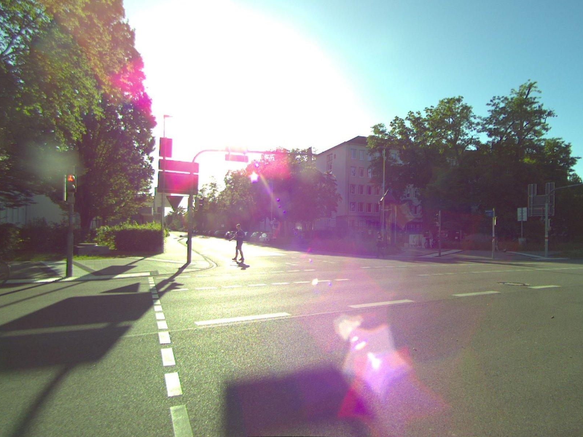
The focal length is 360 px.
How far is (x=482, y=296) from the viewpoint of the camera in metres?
7.47

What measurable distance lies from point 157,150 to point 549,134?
53.4 metres

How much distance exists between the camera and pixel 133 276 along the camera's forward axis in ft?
34.7

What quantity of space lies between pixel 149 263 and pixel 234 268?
3.84 m

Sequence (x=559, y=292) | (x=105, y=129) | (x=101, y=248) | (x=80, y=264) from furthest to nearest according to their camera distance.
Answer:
(x=105, y=129) > (x=101, y=248) > (x=80, y=264) > (x=559, y=292)

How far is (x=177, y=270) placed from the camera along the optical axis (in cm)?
1297

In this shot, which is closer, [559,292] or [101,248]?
[559,292]

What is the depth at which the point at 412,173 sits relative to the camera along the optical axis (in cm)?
5952

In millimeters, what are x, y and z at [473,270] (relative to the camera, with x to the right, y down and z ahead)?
(6526, 1797, 12885)

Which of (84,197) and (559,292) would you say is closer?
(559,292)

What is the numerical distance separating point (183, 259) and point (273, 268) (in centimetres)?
573

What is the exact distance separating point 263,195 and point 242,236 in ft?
159

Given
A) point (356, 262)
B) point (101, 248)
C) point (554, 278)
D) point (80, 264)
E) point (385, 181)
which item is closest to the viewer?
point (554, 278)

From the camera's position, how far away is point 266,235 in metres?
52.3

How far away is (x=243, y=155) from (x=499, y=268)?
1253 cm

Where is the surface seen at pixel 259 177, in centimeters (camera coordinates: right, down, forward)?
(-588, -710, 6542)

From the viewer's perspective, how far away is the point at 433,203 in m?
40.9

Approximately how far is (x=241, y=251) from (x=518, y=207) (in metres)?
29.9

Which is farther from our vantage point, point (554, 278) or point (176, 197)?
point (176, 197)

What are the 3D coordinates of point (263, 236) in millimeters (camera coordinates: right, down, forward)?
(-4147, 2587, 53995)

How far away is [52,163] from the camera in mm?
19537

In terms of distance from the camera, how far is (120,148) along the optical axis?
2741 cm

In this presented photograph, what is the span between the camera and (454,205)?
3998 centimetres
